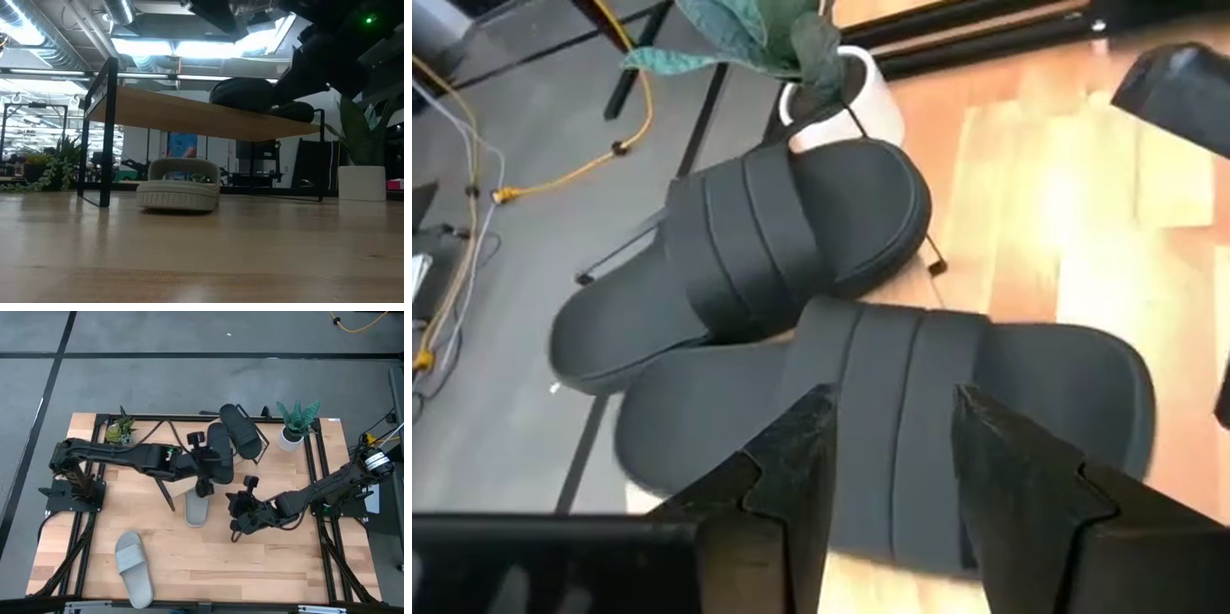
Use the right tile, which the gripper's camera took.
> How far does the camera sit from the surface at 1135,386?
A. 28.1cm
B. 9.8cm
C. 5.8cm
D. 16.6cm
D
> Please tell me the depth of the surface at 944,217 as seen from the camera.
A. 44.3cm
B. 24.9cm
A
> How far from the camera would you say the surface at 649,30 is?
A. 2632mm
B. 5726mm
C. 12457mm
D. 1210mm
A
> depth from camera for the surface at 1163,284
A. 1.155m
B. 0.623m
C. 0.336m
C
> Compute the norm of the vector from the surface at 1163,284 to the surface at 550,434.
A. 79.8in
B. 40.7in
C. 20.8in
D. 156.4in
A
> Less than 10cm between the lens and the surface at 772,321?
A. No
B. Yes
A
